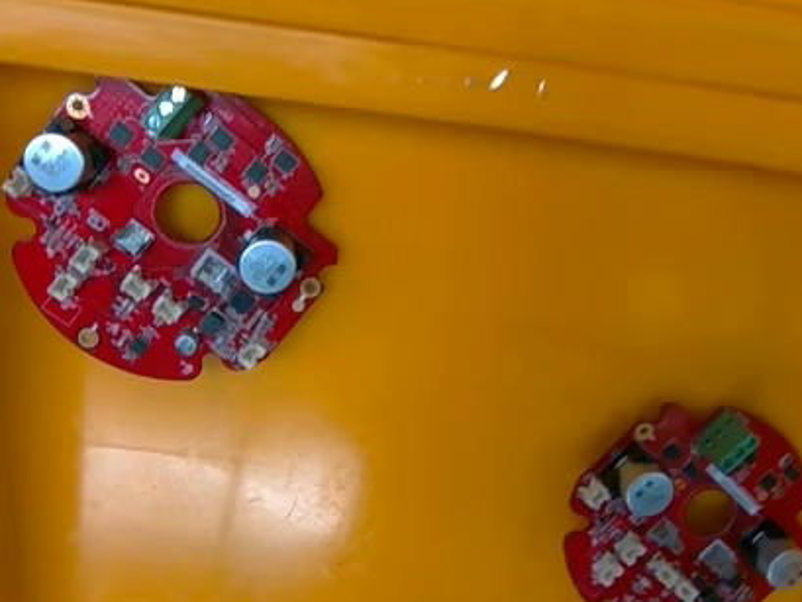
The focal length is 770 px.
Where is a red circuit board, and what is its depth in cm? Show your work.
Pixel: (171, 306)
Edge pixels: (80, 346), (258, 111)
Apparent size = √((258 - 80)² + (346 - 111)²) = 295 px
Actual size ≈ 9.0 cm
Depth = focal length × actual size / apparent size = 770 × 9.0 / 295 = 23.5 cm
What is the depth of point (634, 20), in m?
0.157
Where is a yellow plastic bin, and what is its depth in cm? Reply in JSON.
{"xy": [530, 202], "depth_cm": 23.7}
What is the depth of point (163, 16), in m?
0.156
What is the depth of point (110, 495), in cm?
27.3
